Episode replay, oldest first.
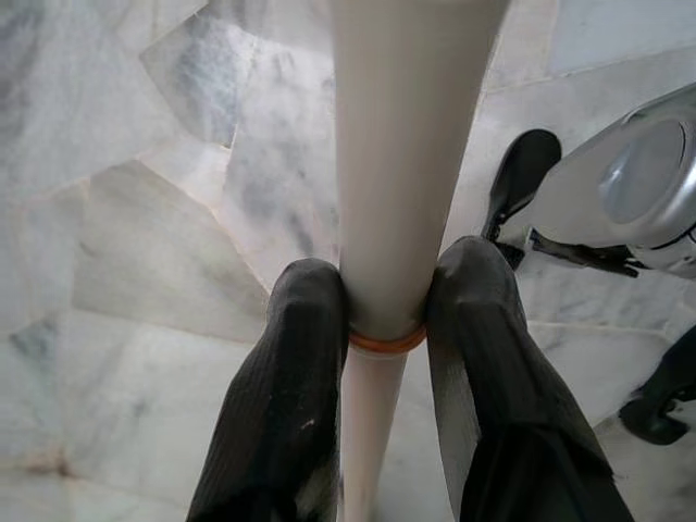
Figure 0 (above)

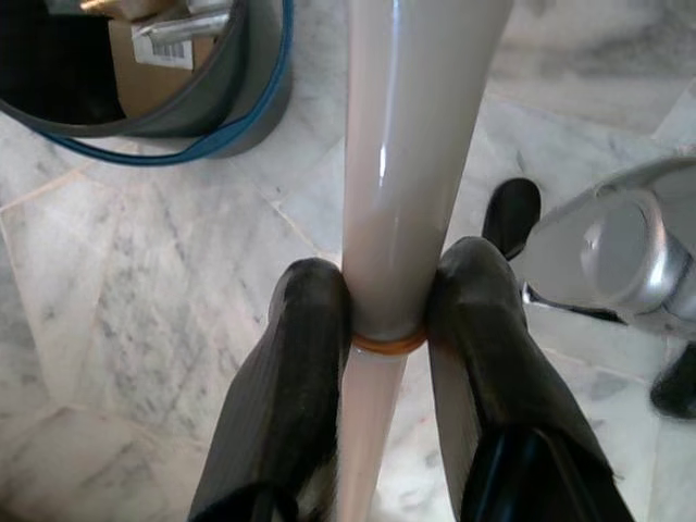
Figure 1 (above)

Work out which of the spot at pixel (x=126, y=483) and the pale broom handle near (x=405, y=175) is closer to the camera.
pale broom handle near (x=405, y=175)
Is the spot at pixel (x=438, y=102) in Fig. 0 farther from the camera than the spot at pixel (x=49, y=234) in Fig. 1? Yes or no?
No.
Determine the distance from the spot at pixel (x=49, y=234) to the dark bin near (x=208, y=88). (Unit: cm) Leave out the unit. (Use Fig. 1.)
48.7
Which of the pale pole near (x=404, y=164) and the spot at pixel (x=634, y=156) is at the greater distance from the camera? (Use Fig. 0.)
spot at pixel (x=634, y=156)
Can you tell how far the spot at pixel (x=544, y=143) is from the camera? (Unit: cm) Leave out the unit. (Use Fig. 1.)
60.4
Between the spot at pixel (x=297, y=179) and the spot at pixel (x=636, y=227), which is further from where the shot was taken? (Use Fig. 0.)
spot at pixel (x=297, y=179)
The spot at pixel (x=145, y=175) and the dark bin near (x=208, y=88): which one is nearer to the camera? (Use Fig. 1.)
dark bin near (x=208, y=88)
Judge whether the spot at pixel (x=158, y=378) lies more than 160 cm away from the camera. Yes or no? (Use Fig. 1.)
No.
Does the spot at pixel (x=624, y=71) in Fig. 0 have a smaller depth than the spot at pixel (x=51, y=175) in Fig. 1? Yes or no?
Yes.
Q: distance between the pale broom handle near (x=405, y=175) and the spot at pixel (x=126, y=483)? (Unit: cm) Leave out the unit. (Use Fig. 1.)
84.5
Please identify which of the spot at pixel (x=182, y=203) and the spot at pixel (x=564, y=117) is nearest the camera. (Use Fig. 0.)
spot at pixel (x=564, y=117)
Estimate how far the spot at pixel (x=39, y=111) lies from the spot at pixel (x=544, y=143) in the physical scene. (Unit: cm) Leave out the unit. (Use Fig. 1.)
59.5
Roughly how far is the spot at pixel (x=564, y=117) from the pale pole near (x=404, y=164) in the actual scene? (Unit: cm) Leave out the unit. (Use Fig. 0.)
58.2
